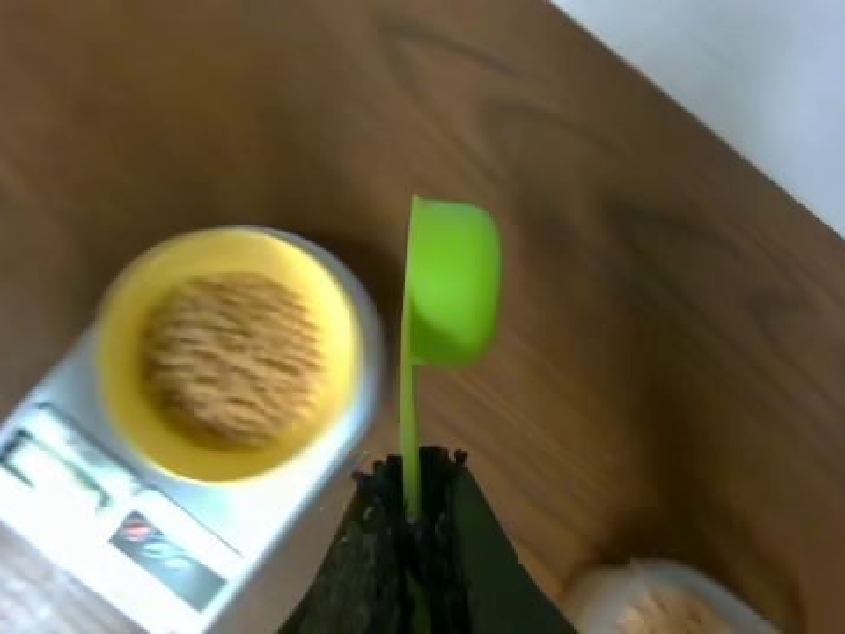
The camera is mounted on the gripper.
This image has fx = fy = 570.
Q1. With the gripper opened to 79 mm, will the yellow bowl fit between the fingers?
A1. no

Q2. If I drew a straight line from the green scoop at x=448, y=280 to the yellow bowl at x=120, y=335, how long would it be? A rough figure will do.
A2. approx 206 mm

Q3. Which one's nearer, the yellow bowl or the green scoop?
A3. The green scoop, by the look of it.

